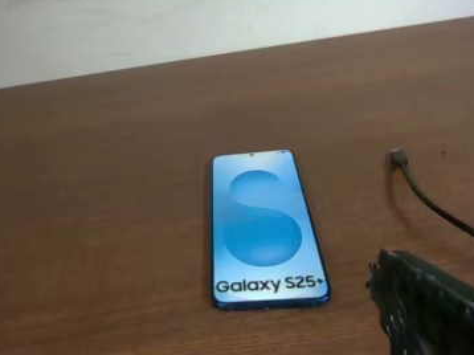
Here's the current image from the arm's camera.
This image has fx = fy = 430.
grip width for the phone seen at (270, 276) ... 7 centimetres.
